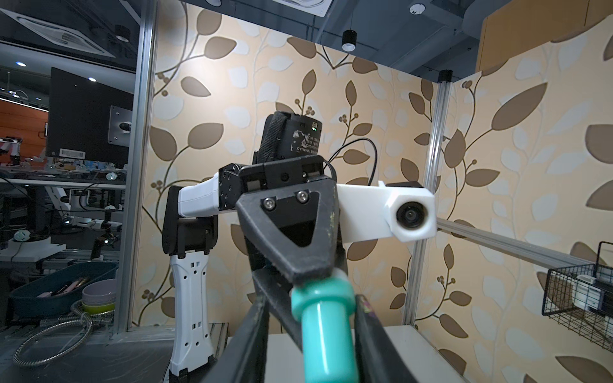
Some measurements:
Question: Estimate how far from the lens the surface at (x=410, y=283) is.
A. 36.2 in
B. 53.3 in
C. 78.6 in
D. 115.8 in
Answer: A. 36.2 in

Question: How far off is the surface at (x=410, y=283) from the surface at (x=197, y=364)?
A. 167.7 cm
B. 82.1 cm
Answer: B. 82.1 cm

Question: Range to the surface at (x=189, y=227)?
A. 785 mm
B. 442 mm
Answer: B. 442 mm

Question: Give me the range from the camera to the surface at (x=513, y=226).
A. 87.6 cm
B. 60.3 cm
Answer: B. 60.3 cm

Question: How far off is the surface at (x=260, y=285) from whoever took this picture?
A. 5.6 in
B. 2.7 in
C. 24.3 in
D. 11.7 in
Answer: A. 5.6 in

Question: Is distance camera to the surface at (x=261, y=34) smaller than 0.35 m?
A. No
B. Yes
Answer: A. No

